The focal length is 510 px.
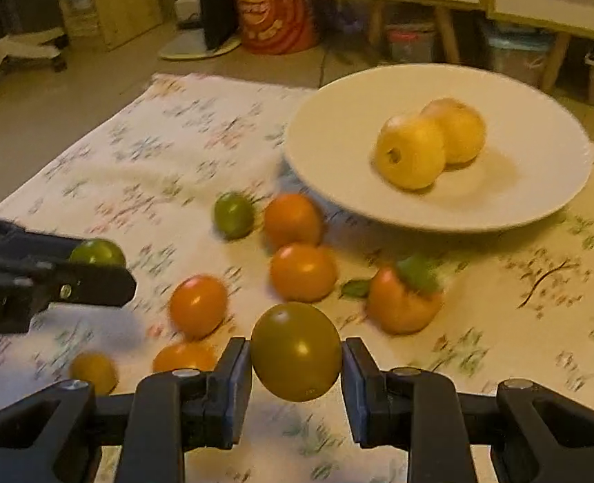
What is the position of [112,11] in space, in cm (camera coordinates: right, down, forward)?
(-66.9, -83.2, 164.6)

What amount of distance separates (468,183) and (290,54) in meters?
1.16

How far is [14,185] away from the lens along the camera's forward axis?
111.8 cm

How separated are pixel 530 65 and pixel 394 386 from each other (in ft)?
3.84

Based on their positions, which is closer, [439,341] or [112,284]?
[112,284]

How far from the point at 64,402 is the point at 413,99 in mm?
374

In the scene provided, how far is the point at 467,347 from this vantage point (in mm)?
247

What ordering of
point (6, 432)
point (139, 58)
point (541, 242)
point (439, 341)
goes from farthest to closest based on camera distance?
point (139, 58), point (541, 242), point (439, 341), point (6, 432)

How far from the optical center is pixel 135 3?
171.6 centimetres

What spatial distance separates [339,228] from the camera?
329 mm

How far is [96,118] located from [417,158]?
1194mm

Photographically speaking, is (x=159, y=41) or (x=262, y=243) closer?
(x=262, y=243)

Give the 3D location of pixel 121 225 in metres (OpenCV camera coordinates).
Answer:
(-0.127, -0.011, 0.359)

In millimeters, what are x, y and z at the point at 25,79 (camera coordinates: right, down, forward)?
(-1010, -601, 1655)

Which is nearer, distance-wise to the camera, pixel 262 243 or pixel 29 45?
pixel 262 243

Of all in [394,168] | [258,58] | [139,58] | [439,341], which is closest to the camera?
[439,341]

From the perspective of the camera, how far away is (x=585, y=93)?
105.8 cm

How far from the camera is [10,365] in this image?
0.27 metres

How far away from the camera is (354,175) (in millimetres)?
341

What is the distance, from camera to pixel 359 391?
0.11 m

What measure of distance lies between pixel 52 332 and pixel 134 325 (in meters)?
0.06

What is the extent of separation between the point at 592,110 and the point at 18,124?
61.70 inches

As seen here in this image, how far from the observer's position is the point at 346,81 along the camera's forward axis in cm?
40.0
